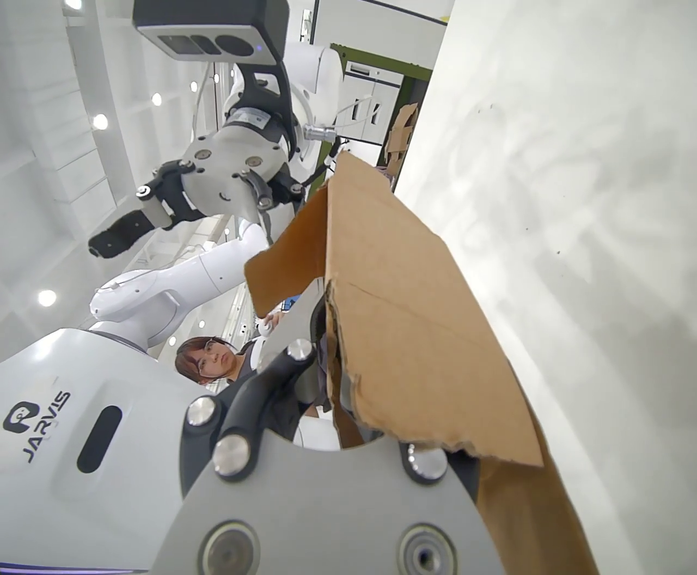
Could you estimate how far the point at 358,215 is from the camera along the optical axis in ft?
0.358

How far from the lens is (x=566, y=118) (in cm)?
18.9

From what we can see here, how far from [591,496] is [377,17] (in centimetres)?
179.4

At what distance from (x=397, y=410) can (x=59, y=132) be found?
17.620ft

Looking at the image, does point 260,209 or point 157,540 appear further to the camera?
point 157,540

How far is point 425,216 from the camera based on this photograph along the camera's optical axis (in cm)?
42.8

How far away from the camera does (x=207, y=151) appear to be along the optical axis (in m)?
0.186

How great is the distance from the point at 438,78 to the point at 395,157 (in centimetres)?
53.7

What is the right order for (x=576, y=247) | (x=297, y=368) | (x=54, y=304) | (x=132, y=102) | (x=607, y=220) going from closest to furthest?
(x=297, y=368), (x=607, y=220), (x=576, y=247), (x=54, y=304), (x=132, y=102)

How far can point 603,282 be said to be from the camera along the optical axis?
15.9 centimetres

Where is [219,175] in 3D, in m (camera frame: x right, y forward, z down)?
(-0.079, 0.174, -0.067)

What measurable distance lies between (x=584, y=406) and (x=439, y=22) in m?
1.784

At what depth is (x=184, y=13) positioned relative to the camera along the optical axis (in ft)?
0.338

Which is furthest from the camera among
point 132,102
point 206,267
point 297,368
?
point 132,102

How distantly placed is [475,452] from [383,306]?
0.043 m

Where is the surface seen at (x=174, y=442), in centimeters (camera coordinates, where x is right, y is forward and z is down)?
(-20.3, 31.4, 21.1)

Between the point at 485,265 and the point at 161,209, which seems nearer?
the point at 161,209

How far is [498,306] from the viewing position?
0.255 m

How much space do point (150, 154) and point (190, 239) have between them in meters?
1.795

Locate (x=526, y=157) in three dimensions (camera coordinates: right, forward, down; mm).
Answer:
(180, 231, -111)

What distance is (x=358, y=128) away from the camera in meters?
1.560

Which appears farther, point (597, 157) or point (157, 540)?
point (157, 540)

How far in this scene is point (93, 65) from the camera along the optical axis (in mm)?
3457
